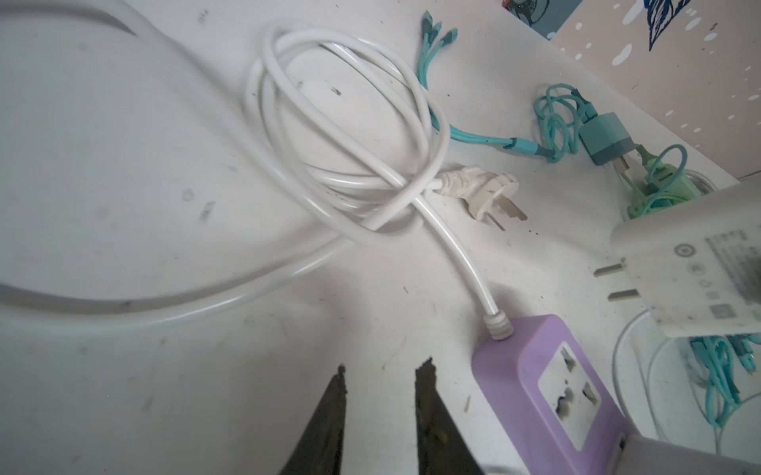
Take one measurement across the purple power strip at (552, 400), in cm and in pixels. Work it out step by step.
Actual size ≈ 5.7 cm
Edge pixels: (506, 431), (595, 372)
Size in the image = √((595 − 506)² + (431 − 372)²) = 107 px
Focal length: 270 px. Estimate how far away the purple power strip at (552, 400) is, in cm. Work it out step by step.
Distance from the camera = focal length × actual size ÷ size in the image = 270 × 5.7 ÷ 107 = 14.4 cm
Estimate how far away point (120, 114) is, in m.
0.12
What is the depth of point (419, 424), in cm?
8.5
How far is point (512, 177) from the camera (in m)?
0.17
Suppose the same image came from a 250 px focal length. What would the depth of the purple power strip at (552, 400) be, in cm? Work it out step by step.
Distance from the camera = focal length × actual size ÷ size in the image = 250 × 5.7 ÷ 107 = 13.3 cm
